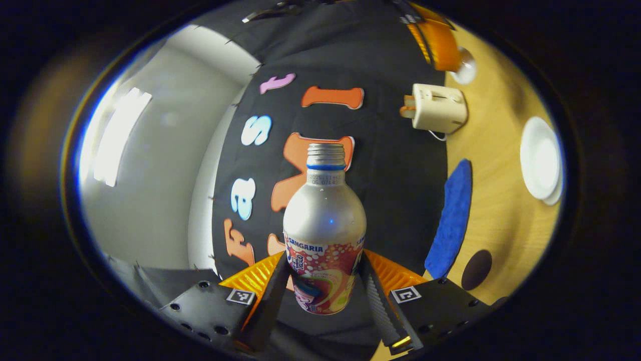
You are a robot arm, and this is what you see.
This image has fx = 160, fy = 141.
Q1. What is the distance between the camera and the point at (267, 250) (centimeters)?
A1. The camera is 61.4cm from the point at (267, 250).

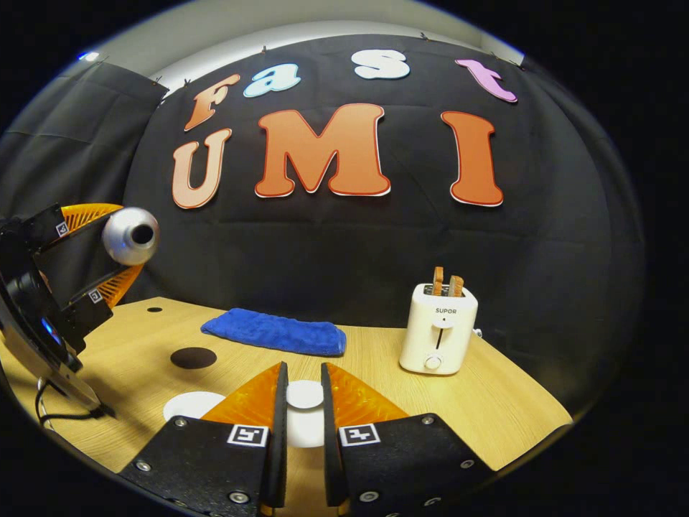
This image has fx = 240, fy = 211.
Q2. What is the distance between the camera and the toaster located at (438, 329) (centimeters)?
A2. The camera is 32.9cm from the toaster located at (438, 329).

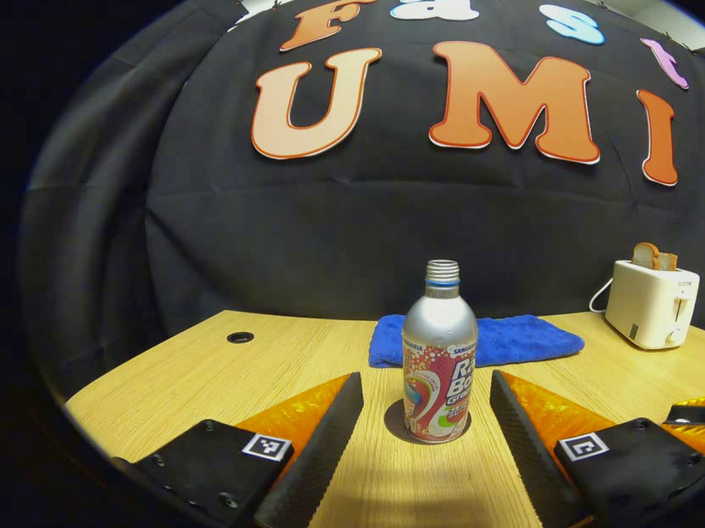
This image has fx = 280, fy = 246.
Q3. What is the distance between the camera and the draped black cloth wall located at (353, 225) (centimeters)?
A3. The camera is 49.7cm from the draped black cloth wall located at (353, 225).

